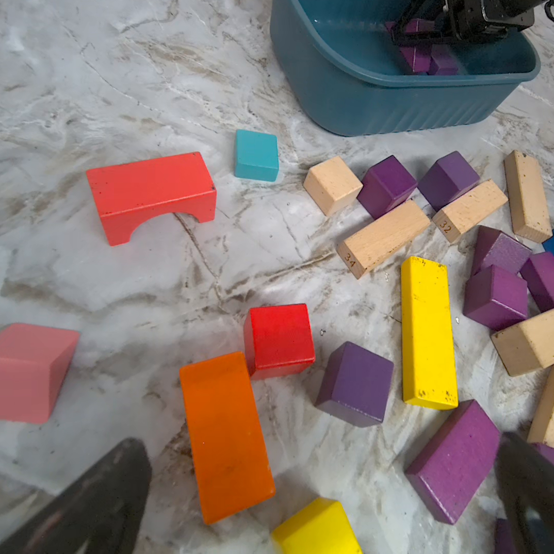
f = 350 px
Operator: If a sideways scanning beam hits the purple bar at 454,459 after the orange bar at 225,434, is it travelling toward the left or right?
Robot: right
Operator: Sweeping your eyes across the image from left to right, which do you reach first, the purple bar at 454,459 or the orange bar at 225,434?
Robot: the orange bar
